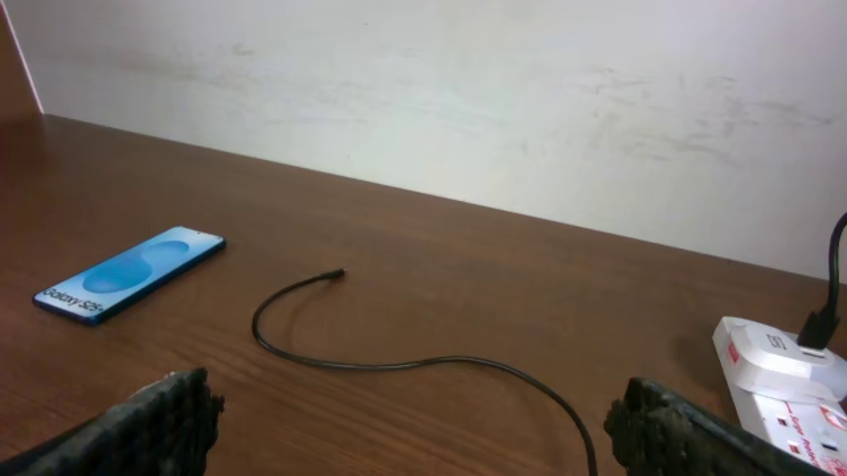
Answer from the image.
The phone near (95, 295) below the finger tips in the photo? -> No.
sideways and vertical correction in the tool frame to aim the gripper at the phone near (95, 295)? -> To center the phone near (95, 295) on the tool axis, the gripper moves 294 millimetres to the left and 137 millimetres down.
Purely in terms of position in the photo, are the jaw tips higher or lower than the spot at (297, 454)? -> The jaw tips are higher in the photo.
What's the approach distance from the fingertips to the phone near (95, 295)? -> For the fingertips to be even with the phone, the arm must advance 253 millimetres.
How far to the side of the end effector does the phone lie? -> The left-right offset of the phone with respect to the end effector is 294 millimetres to the left.
